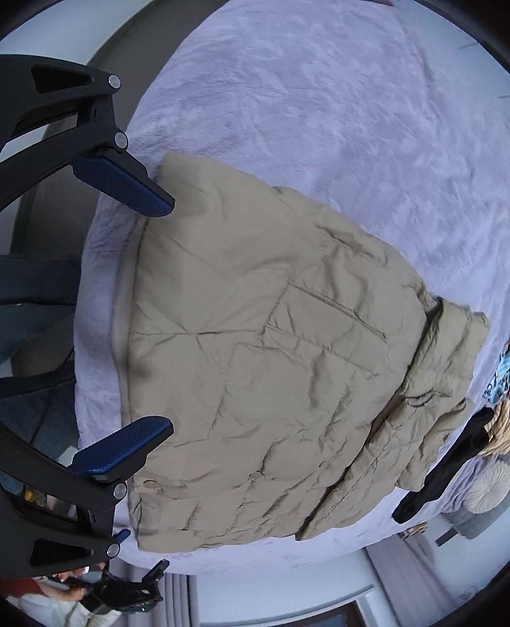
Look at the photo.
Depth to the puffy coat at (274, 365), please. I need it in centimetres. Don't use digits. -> Nineteen centimetres.
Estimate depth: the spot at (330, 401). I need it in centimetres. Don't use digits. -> Twenty-two centimetres.
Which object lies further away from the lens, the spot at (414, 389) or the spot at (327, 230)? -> The spot at (414, 389).
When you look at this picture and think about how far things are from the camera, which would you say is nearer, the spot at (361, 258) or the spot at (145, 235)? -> The spot at (145, 235).
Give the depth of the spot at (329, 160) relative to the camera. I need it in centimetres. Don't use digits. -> Seventeen centimetres.
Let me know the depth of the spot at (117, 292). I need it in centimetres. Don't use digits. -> Fifteen centimetres.
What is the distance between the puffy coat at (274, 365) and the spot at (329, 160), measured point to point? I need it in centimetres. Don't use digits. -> Eighteen centimetres.
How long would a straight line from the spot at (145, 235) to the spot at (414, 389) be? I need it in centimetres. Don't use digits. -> Thirty-four centimetres.
